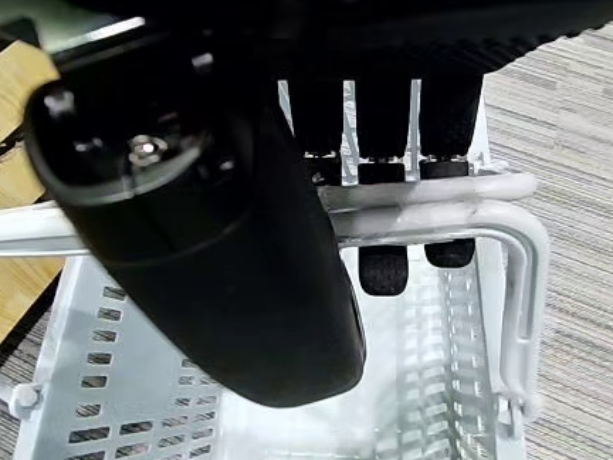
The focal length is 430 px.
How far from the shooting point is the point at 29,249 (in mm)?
125

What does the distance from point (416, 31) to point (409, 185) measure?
0.135 ft

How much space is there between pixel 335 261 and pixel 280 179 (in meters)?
0.021

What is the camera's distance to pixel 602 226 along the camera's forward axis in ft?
2.280

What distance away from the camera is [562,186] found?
0.746 m

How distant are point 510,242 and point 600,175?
0.834 metres

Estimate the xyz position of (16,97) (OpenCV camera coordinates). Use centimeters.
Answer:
(-29.5, -13.7, 46.4)

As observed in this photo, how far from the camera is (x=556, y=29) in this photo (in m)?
0.059

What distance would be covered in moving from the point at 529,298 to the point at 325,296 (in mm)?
76

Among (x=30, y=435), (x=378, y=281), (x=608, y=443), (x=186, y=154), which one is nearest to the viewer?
(x=186, y=154)

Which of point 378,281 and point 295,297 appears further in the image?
point 378,281

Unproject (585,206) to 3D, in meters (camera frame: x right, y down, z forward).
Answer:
(0.498, -0.042, 0.719)

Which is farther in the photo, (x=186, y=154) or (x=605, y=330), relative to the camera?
(x=605, y=330)

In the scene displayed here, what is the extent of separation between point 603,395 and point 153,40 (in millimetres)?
695

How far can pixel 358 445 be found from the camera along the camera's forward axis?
1.310ft

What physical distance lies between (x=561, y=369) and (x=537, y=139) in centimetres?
45.9

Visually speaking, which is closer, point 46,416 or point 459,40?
point 459,40

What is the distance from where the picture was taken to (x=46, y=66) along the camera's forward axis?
480 millimetres

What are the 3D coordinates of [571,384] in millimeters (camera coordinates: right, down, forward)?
(362, 210, 562)

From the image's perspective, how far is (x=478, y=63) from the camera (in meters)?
0.077

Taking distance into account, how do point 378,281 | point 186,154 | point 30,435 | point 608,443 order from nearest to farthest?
point 186,154, point 378,281, point 30,435, point 608,443

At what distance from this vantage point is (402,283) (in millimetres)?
127

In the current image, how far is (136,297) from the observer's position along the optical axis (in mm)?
66
